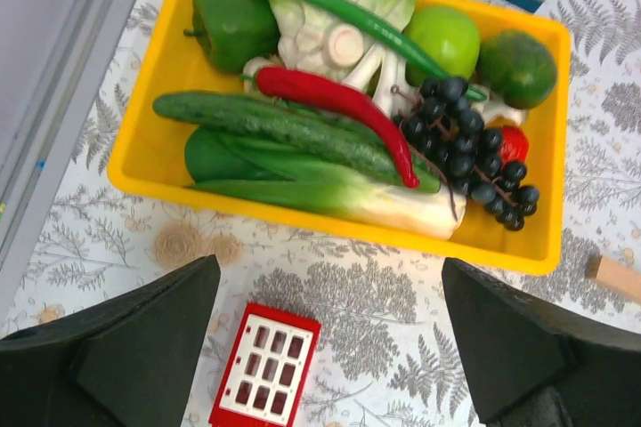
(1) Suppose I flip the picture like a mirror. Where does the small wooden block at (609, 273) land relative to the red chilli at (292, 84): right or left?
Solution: Left
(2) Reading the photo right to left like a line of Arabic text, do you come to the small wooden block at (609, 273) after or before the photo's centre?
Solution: Before
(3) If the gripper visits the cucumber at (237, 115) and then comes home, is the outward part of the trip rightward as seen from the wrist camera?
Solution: No
